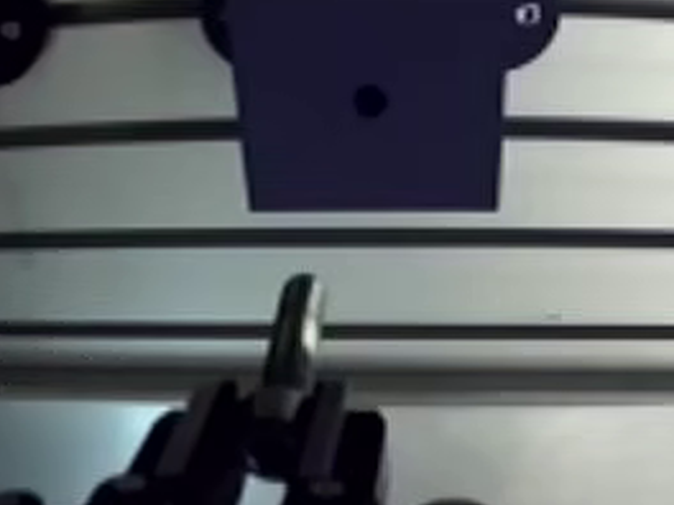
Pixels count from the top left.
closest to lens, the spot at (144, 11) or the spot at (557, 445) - The spot at (144, 11)
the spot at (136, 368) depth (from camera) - 0.437 meters
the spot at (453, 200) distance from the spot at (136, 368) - 0.208 meters
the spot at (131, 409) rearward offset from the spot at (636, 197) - 0.073 meters
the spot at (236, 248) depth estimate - 0.393 meters
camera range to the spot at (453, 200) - 0.285 meters
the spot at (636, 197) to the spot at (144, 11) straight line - 0.196 meters
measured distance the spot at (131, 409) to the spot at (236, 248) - 0.099 meters
